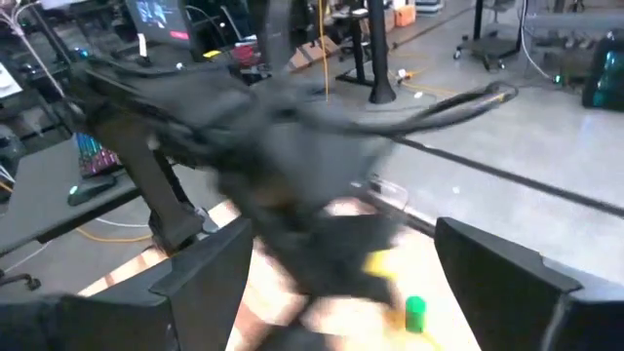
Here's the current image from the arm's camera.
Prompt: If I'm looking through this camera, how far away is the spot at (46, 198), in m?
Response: approx. 0.96m

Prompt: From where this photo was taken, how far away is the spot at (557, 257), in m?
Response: approx. 1.49m

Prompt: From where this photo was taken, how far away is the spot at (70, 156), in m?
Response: approx. 1.18m

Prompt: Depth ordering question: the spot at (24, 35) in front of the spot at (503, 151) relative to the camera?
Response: no

